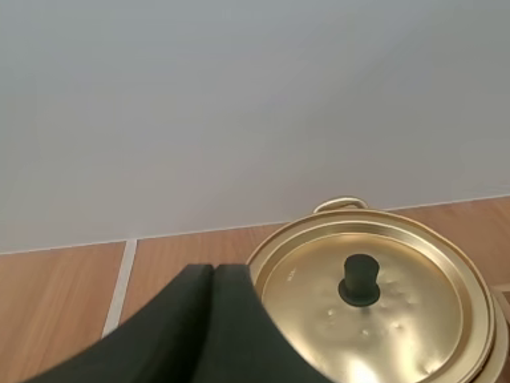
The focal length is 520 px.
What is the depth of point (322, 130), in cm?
50.3
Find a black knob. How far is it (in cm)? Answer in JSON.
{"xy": [357, 287], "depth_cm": 33.3}
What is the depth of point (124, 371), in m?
0.07
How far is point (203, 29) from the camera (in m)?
0.45
